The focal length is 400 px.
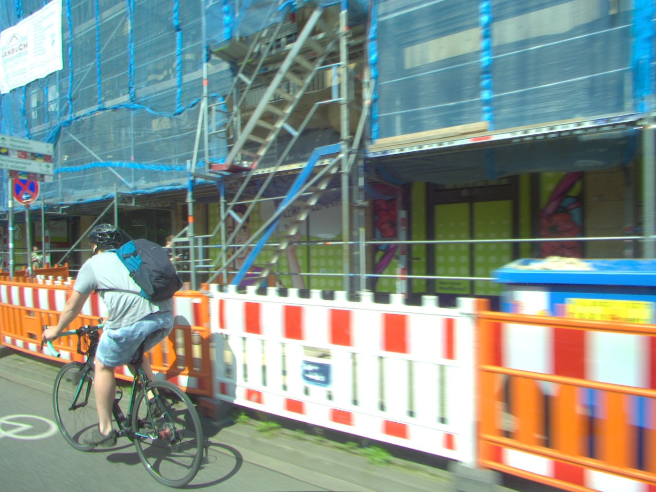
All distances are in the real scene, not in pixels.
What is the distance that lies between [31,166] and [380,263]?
6489 millimetres

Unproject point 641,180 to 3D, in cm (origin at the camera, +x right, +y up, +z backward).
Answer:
(461, 92, -613)

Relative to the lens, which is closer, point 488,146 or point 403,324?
point 488,146

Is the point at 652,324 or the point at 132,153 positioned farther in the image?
the point at 132,153

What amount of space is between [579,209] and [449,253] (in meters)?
2.33

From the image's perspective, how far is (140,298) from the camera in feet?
7.99

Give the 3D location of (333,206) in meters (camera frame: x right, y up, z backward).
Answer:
(0.12, 0.82, -8.68)

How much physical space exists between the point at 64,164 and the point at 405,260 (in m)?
9.07

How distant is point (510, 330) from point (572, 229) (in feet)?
6.01

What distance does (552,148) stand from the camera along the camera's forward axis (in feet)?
15.9

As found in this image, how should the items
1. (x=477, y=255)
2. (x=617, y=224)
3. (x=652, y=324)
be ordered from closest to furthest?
(x=652, y=324) < (x=617, y=224) < (x=477, y=255)

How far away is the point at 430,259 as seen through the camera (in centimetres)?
815

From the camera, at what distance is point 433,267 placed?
26.8 feet

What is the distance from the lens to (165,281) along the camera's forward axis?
8.03 ft

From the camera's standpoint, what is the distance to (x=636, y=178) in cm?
604

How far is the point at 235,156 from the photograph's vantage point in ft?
20.9

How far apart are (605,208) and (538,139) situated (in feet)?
7.56

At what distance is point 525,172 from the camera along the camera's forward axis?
5100 millimetres

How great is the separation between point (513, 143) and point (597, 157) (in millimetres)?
900

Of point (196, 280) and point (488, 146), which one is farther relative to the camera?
point (488, 146)

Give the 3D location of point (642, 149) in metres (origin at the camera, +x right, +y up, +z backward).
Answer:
(3.52, 1.03, -4.66)

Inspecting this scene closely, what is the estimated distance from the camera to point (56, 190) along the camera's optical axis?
10.2m

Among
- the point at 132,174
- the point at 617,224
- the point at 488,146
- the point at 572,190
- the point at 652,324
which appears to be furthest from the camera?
the point at 132,174
